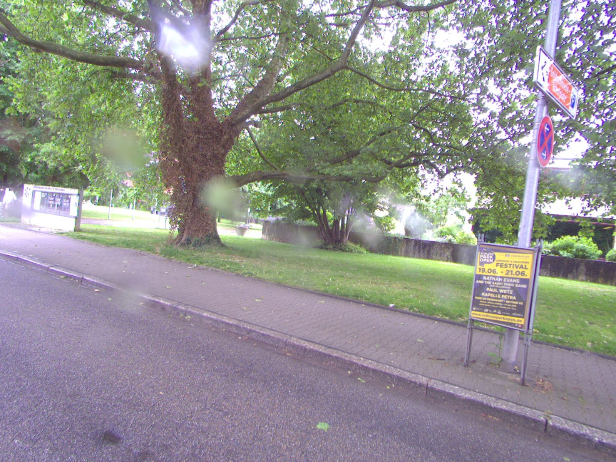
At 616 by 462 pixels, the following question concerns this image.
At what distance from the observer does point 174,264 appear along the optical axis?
10.8m

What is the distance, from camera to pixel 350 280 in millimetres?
10435

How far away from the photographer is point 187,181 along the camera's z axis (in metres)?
13.2

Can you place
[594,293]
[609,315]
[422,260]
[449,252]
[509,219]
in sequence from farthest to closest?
[449,252]
[422,260]
[509,219]
[594,293]
[609,315]

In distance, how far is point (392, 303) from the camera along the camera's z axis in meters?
7.75

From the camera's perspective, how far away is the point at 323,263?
1472 cm

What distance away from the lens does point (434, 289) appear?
10357 mm

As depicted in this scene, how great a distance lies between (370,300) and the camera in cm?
787

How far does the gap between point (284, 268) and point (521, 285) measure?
25.0ft

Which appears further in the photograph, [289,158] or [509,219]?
[289,158]

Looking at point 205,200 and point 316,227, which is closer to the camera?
point 205,200

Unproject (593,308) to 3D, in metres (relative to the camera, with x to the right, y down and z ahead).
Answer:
(7.83, 2.06, 10.18)

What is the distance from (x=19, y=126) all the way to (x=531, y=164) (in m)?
40.0

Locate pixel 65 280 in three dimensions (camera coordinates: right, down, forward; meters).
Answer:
(-5.13, 1.01, 8.17)

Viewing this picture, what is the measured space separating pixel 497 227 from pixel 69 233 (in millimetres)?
18824

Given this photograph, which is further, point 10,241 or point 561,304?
point 10,241

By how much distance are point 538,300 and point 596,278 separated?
22103 mm

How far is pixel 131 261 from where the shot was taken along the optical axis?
34.6 feet

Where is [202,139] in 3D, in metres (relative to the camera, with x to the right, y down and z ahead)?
(-3.66, -3.08, 13.46)

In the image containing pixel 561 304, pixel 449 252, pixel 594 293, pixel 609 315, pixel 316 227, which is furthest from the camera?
pixel 316 227

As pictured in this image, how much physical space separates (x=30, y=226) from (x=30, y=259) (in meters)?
10.4

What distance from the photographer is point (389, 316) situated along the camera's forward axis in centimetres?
705

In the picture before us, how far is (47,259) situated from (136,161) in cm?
1316
